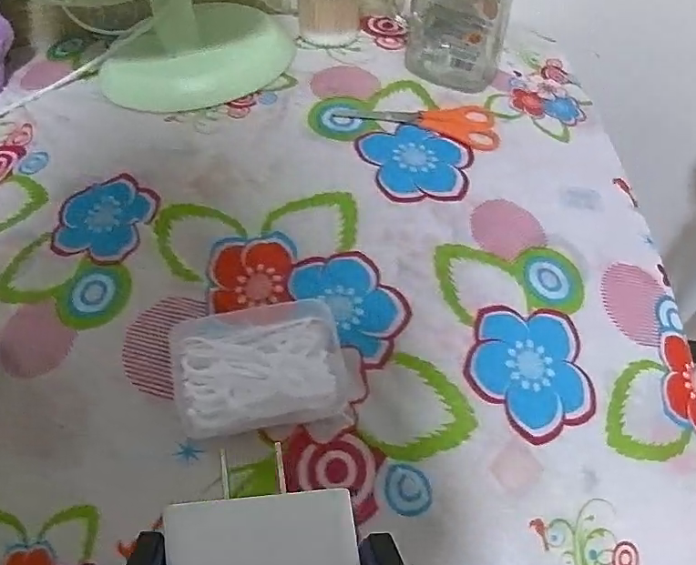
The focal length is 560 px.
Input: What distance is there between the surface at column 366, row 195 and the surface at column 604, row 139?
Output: 23.3cm
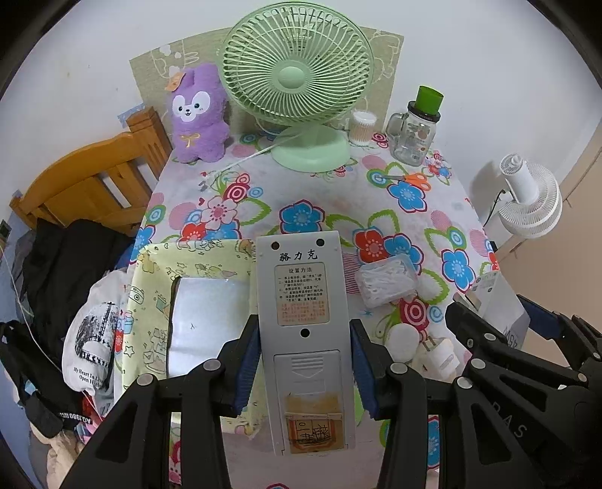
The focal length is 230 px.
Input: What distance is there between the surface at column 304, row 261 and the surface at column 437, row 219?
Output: 38.7cm
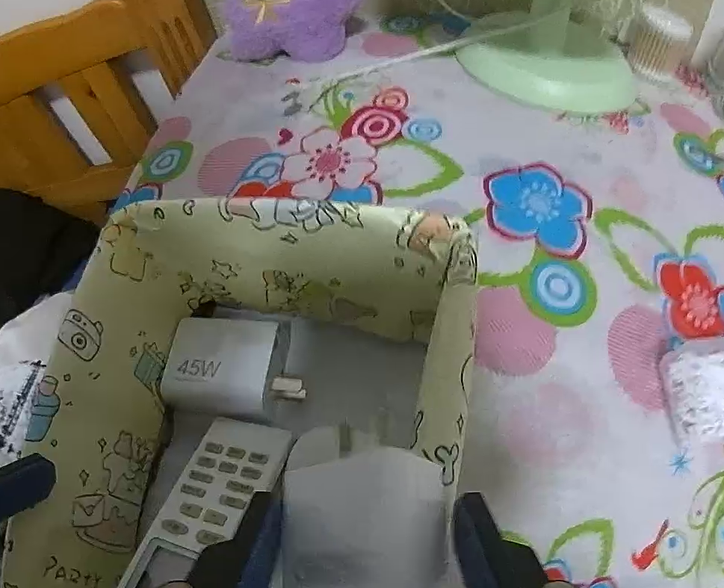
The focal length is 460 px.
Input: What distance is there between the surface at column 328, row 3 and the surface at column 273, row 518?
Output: 41.9cm
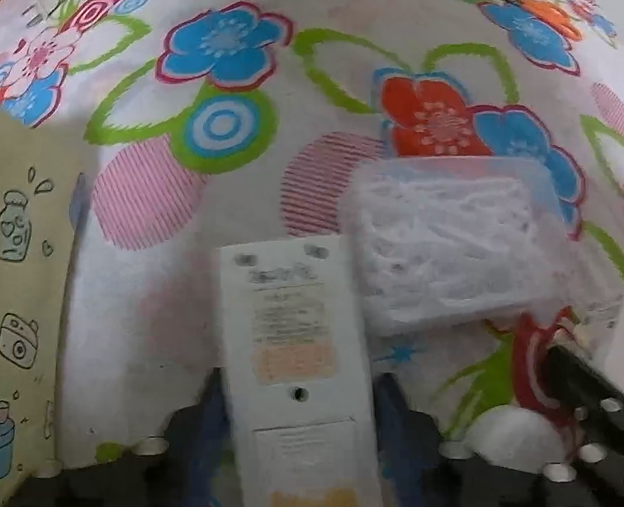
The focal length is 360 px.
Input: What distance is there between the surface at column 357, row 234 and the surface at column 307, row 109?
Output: 7.1cm
